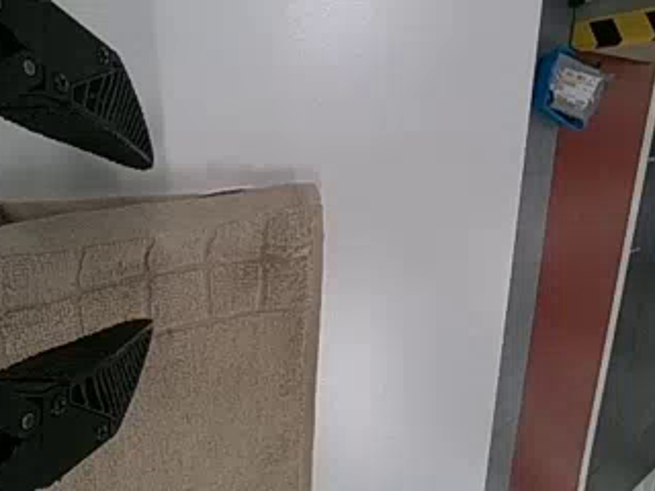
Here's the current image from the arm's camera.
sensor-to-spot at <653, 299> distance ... 10.0 ft.
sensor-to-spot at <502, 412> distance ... 7.0 ft.
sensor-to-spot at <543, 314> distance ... 7.1 ft.
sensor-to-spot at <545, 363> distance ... 7.5 ft.
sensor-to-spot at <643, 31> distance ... 5.3 ft.
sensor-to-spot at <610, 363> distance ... 9.3 ft.
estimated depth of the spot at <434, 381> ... 1.2 ft.
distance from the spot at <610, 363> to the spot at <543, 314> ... 3.5 ft.
